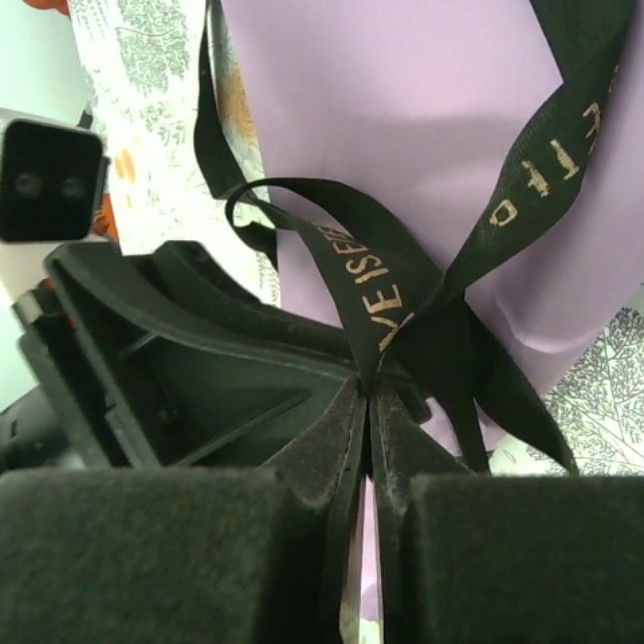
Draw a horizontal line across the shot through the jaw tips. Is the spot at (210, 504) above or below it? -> below
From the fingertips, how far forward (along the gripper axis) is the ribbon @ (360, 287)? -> 3.0 centimeters
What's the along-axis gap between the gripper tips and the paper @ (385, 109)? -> 13.3 centimeters
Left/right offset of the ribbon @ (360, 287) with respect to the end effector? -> 0.3 centimeters to the left
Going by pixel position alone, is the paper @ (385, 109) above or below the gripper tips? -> above
